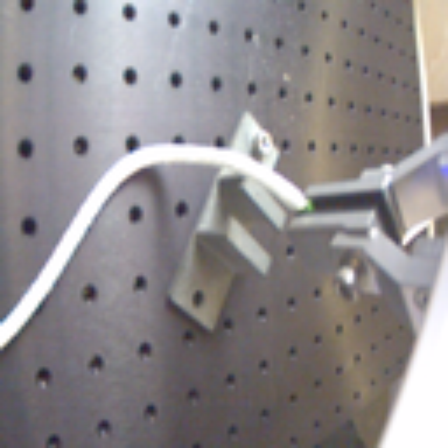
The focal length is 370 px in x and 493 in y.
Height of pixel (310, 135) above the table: 0.0 cm
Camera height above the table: 16.0 cm
